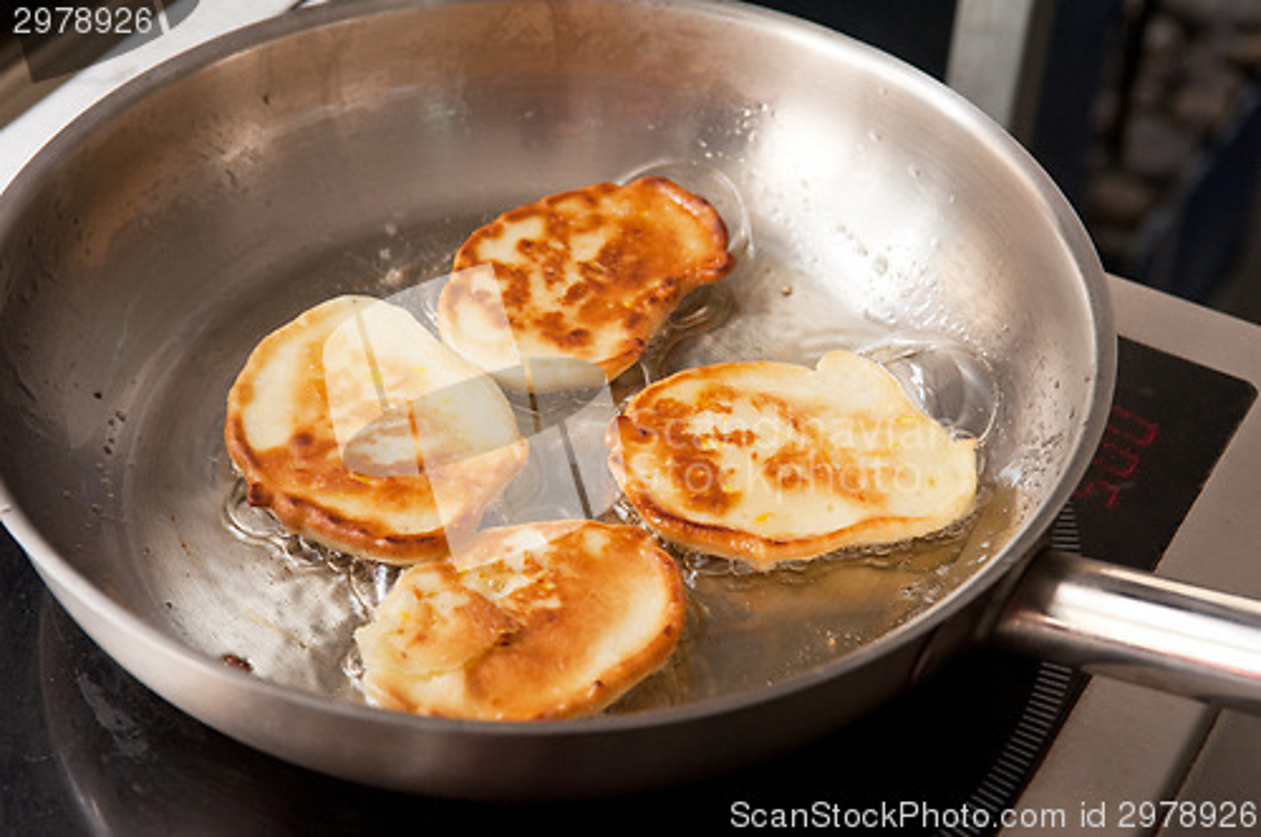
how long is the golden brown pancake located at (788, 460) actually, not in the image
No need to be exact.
10 cm.
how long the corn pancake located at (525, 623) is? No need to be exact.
8 cm.
